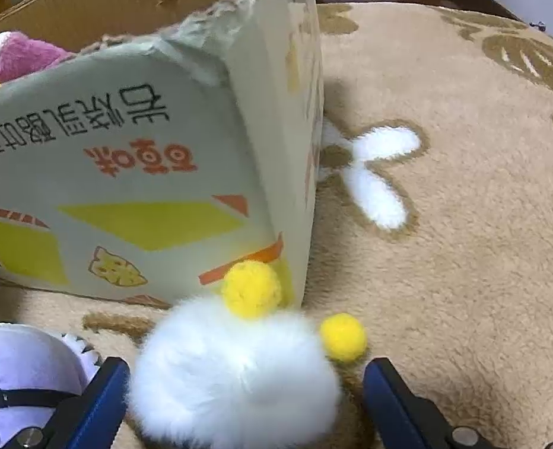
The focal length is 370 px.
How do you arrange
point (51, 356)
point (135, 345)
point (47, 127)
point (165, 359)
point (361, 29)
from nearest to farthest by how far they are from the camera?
point (47, 127)
point (165, 359)
point (51, 356)
point (135, 345)
point (361, 29)

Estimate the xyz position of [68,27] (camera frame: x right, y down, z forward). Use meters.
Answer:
(-0.126, -0.129, 0.180)

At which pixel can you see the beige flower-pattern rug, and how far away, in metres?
[515,227], 0.141 metres

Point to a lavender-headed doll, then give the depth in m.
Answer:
(11, 376), 0.091 m

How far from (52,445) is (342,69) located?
0.807 feet

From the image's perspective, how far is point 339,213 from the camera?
162mm

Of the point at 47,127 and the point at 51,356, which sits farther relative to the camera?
the point at 51,356

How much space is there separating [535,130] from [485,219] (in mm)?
87

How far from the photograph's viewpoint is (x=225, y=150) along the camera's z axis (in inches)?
2.70

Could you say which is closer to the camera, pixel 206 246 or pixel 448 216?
pixel 206 246

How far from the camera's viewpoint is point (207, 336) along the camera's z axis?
0.09 m

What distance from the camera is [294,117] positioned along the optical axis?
0.09 meters

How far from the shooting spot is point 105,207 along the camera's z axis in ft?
0.29

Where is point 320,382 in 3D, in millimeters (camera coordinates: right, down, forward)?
(12, 39, 86)

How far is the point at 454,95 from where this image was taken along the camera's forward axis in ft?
0.65

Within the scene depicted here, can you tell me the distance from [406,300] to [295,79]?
0.297 feet

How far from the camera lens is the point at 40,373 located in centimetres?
10.0

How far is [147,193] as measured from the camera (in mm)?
82

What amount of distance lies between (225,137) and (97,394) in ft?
0.24
